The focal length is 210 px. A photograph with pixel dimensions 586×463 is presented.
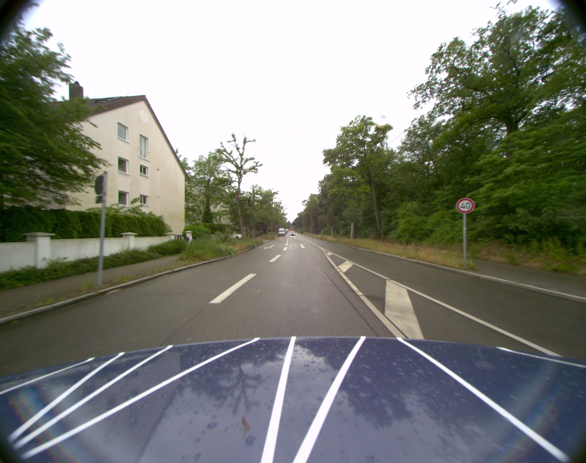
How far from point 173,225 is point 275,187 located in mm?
30347

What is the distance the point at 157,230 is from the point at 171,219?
9.48 meters

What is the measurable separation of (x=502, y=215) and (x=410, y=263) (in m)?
7.20

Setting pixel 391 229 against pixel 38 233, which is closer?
pixel 38 233

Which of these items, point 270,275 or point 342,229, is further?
point 342,229

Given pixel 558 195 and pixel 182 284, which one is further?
pixel 558 195

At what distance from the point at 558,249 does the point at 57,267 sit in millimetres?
20587

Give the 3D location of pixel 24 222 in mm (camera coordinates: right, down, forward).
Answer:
(-8794, -368, 6704)

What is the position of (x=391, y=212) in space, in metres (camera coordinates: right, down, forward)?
(12.60, -2.81, 26.71)

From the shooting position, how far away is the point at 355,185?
33.2 meters

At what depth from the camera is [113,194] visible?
615 inches

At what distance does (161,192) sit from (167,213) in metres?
2.24

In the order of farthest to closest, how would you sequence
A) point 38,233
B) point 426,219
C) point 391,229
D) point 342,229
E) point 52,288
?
point 342,229 > point 391,229 > point 426,219 > point 38,233 > point 52,288

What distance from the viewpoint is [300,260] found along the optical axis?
11.6 m

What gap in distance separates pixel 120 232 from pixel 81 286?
599 centimetres

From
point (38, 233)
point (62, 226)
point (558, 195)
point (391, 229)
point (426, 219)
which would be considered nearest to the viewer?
point (38, 233)

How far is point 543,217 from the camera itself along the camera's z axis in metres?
9.50

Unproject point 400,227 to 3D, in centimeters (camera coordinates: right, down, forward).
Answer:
(1085, -58, 2095)

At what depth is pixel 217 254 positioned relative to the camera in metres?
11.8

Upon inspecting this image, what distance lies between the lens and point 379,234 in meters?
30.3

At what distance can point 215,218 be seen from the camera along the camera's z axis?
33.6 metres

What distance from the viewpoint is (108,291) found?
572 cm

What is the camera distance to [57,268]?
706 cm
